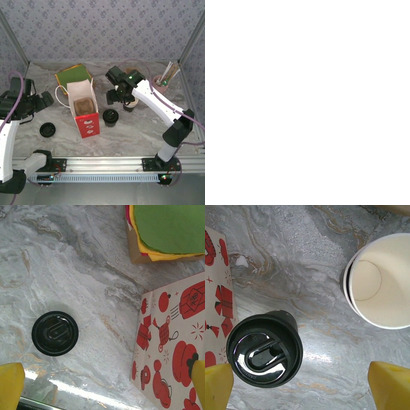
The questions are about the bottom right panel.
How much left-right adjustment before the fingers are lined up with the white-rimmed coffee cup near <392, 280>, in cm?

13 cm to the right

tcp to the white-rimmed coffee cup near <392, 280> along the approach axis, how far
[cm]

15 cm

